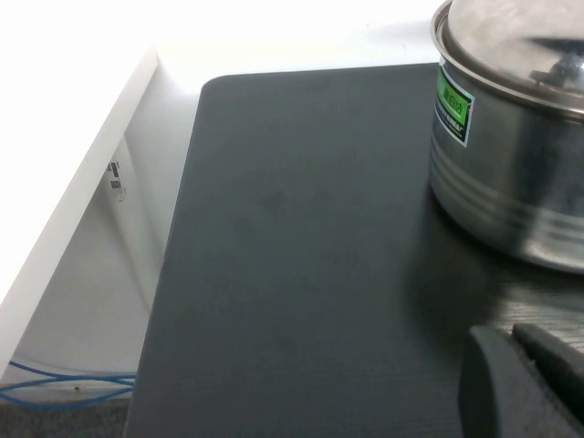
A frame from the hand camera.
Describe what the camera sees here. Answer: A dark, flat surface with rounded corners fills the middle of the view, and a shiny metal pot with a lid sits on it at the right. White panels surround the surface at the back and left, with some blue cables at the lower left. Part of a dark gripper shows in the lower right corner.
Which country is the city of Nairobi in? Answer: Nairobi is in Kenya.
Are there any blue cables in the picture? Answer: Yes, there are blue cables at the lower left.
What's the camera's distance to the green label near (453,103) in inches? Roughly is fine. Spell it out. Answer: fifteen inches
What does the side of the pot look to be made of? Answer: Shiny metal, probably steel.
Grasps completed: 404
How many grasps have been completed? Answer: 404 grasps have been completed.
